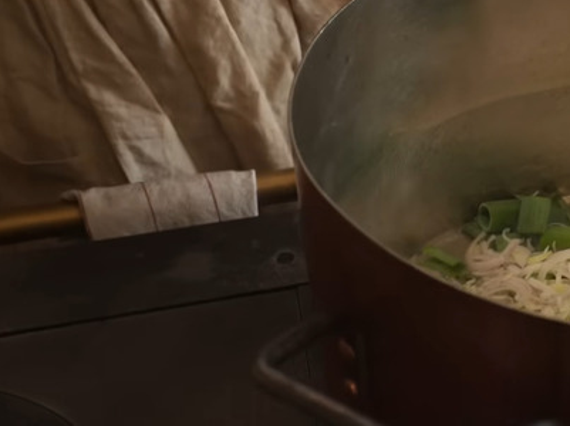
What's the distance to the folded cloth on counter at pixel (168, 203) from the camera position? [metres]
1.2 metres
